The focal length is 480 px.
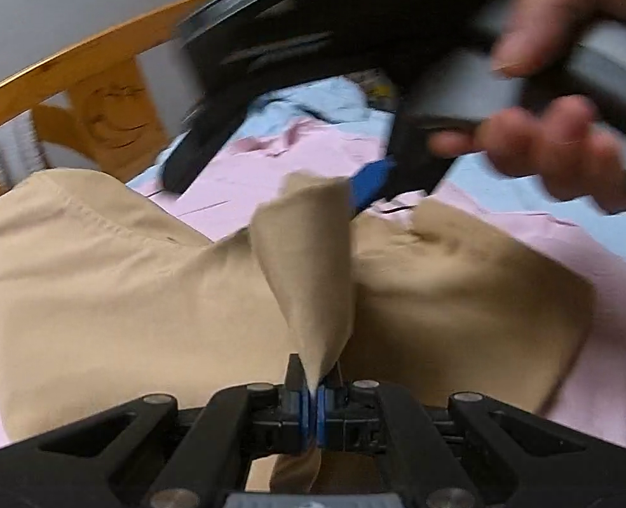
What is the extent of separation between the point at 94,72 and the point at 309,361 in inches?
24.89

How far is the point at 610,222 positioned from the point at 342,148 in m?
0.35

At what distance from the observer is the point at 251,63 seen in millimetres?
160

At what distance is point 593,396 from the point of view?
216 mm

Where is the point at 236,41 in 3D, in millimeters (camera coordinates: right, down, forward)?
(-27, -74, 152)

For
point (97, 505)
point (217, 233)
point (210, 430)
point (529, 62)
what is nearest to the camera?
point (97, 505)

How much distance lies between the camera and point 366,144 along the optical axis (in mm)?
555

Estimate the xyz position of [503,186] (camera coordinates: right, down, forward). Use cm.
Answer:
(18.9, -6.7, 44.6)

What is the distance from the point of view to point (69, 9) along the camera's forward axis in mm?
1651

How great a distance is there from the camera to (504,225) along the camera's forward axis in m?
0.35

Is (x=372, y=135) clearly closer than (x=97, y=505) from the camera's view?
No

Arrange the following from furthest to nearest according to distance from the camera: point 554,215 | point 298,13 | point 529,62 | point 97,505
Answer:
1. point 554,215
2. point 298,13
3. point 529,62
4. point 97,505

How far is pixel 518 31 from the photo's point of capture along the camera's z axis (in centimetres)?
12.6

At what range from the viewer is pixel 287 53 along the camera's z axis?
0.522 feet

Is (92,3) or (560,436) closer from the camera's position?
(560,436)

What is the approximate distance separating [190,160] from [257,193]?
1.240ft

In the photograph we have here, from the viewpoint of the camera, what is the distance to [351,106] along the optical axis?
66.1 cm

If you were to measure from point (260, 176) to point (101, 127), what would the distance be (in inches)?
10.30

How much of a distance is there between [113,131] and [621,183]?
0.67 m

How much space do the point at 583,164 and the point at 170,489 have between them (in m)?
0.14

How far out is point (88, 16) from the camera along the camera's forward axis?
1.71 m

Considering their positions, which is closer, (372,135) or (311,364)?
(311,364)

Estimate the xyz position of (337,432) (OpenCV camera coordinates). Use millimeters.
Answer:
(6, 41, 104)
